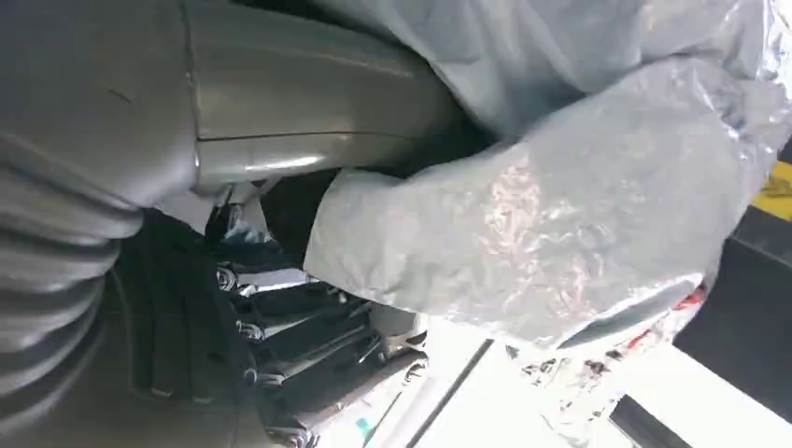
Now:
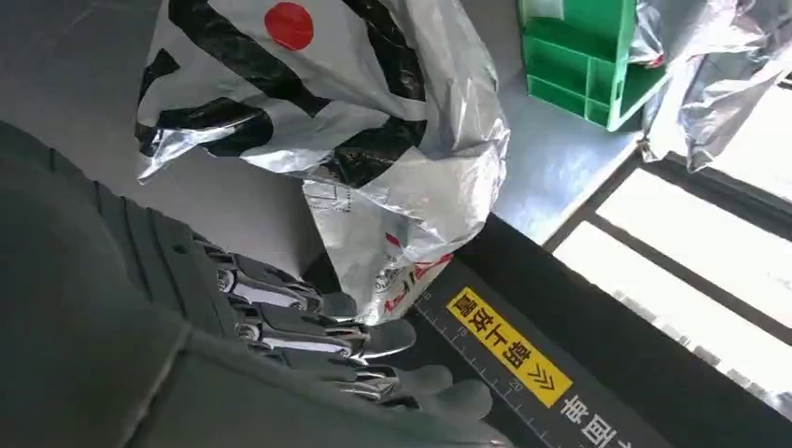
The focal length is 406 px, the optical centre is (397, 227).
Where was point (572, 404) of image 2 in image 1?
out of view
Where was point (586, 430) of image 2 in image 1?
out of view
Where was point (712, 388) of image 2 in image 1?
out of view
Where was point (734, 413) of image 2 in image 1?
out of view
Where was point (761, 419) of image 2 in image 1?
out of view
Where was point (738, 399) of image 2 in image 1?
out of view
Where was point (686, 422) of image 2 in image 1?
out of view
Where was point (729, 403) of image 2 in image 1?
out of view
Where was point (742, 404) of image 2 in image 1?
out of view
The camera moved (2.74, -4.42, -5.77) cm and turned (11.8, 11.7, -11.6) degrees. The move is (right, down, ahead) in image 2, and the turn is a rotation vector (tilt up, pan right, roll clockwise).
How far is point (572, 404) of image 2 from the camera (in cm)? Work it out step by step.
In image 1: out of view, so can't triangulate
Depth: about 23.8 cm
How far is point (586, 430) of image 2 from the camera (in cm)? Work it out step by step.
In image 1: out of view, so can't triangulate
Depth: about 22.9 cm
